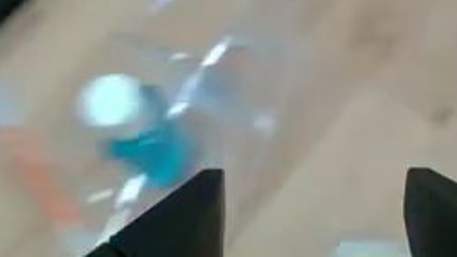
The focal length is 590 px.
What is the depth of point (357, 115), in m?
0.308
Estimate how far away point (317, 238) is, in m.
0.287
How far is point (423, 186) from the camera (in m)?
0.097
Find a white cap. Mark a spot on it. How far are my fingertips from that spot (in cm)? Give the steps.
Where the fingertips would meet: pixel (312, 188), depth: about 11.0 cm
White cap: pixel (112, 105), depth: about 22.7 cm
Forward = object depth - fingertip depth = 22.7 - 11.0 = 11.7 cm
Right of the fingertips: about -6.7 cm
Down from the fingertips: about -1.2 cm
Total distance = sqrt(forward^2 + right^2 + down^2) = sqrt(11.7^2 + (-6.7)^2 + (-1.2)^2) = 13.5 cm
